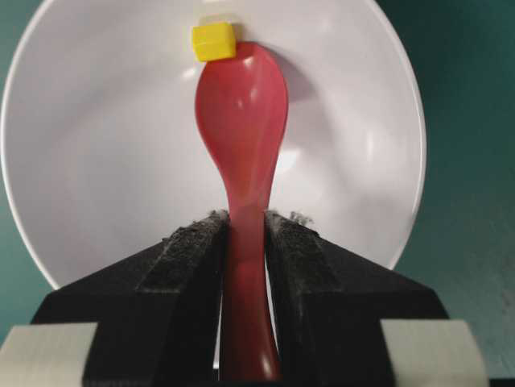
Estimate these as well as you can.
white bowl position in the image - [96, 160]
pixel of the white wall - not in view
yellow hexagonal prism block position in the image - [213, 42]
